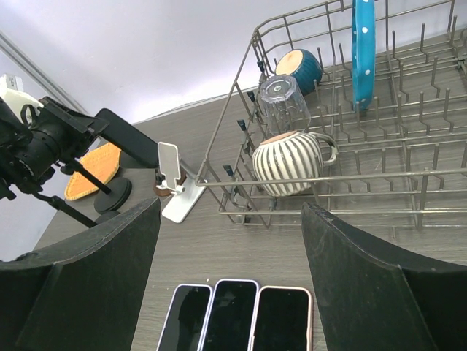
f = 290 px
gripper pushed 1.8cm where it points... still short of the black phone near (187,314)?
Yes
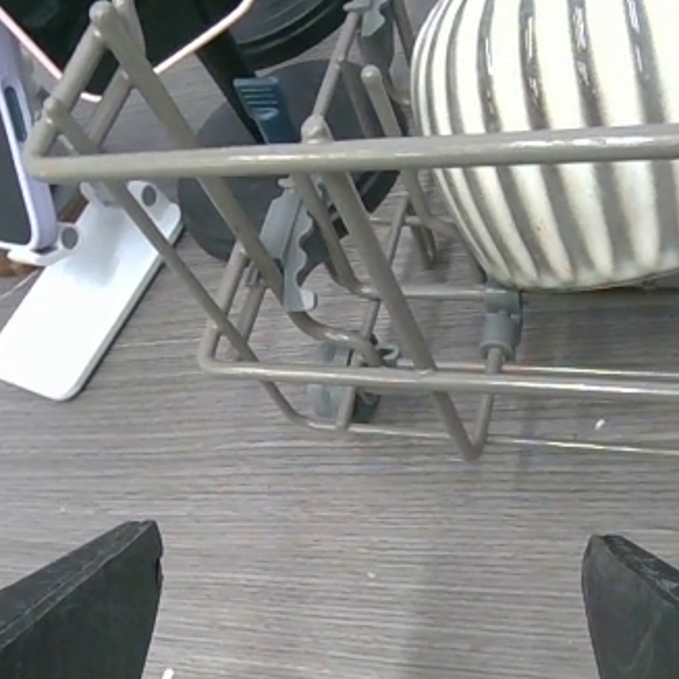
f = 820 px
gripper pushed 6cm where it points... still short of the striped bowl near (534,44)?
Yes
